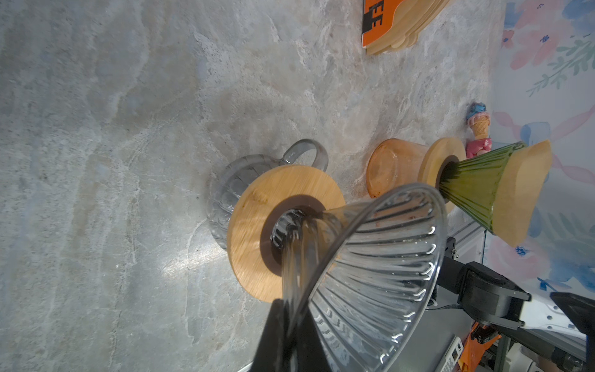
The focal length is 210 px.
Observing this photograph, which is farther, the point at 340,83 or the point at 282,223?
the point at 340,83

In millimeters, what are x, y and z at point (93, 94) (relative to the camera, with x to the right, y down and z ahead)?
(-160, -72, 167)

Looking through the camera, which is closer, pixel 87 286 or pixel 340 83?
pixel 87 286

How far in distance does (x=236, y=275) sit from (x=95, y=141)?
15.9 cm

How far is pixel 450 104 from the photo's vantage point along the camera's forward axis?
16.79 inches

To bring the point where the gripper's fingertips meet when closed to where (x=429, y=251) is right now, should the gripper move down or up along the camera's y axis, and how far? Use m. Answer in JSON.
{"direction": "up", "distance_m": 0.018}

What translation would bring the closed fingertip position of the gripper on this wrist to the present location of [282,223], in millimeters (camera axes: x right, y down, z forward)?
(-7, -27, 64)

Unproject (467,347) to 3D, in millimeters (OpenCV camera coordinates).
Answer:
(596, 500, 707)

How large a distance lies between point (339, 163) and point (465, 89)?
373mm

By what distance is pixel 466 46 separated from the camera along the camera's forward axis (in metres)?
0.418

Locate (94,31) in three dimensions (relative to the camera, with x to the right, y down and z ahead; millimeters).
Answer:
(-153, -116, 161)

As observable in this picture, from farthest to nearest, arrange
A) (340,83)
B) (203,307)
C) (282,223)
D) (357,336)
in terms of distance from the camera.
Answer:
(340,83), (203,307), (282,223), (357,336)

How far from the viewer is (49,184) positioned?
0.164 metres

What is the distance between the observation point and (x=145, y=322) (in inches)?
8.45

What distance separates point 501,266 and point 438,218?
79.2cm

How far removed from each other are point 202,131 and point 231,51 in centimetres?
8.1

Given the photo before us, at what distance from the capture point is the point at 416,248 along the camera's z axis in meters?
0.124

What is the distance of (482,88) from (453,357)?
0.730 m

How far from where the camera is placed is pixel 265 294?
5.94 inches

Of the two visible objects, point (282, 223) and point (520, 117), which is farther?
point (520, 117)

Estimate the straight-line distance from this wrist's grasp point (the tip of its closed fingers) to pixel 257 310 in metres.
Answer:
0.216

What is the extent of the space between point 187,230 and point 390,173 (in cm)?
27.9

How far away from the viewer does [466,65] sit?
43.0 centimetres

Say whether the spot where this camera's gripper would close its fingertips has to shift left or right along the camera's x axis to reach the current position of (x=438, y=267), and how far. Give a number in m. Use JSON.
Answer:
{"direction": "right", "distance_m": 0.086}

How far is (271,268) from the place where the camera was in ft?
0.487

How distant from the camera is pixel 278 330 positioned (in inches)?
2.86

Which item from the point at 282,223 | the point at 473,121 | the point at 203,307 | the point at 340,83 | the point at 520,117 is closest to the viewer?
the point at 282,223
